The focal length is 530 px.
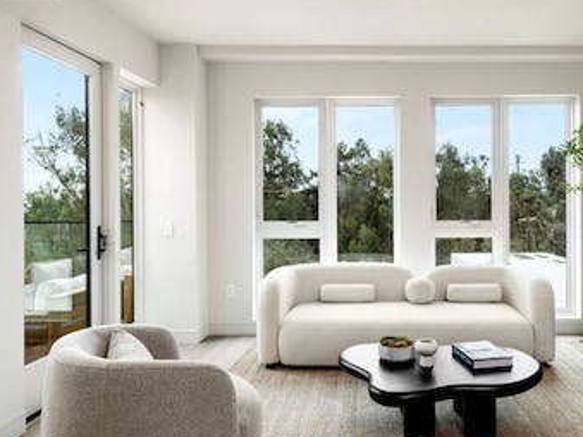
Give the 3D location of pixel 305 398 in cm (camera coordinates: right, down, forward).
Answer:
(10, 116, 337)

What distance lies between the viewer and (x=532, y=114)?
4.91 m

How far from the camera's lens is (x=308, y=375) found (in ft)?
12.7

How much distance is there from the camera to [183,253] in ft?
16.4

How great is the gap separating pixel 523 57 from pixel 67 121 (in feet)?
12.3

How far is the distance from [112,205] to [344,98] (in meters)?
2.31

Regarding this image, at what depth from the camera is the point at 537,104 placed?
16.1 feet

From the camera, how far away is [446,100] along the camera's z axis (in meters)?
5.02

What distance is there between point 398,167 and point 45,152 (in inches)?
113

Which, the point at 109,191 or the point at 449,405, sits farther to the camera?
the point at 109,191

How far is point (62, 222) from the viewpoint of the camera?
388cm

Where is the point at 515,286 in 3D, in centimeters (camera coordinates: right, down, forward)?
(186, 56, 410)

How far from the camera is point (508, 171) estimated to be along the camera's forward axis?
4.91 meters

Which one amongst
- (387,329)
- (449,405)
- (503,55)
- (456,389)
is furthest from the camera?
(503,55)

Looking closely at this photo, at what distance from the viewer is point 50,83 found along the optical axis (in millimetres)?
3812

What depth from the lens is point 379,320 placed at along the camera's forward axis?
3.90 m

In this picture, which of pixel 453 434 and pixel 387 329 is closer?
pixel 453 434

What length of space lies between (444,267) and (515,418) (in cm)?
185

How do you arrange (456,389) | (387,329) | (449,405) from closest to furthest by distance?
(456,389) → (449,405) → (387,329)

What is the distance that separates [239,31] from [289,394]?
2963 mm

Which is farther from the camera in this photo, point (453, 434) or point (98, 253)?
point (98, 253)

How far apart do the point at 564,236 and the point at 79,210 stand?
4.21 meters

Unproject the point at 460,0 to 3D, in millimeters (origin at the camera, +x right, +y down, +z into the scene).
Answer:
(1204, -1546, 3674)
